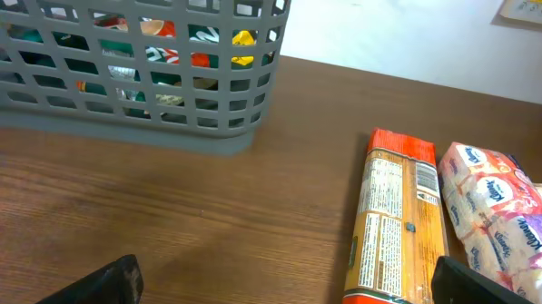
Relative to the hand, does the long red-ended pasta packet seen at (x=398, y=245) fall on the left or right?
right
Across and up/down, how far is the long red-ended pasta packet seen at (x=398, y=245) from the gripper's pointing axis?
right 9.3cm, down 9.7cm
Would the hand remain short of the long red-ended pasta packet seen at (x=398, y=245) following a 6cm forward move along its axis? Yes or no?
yes
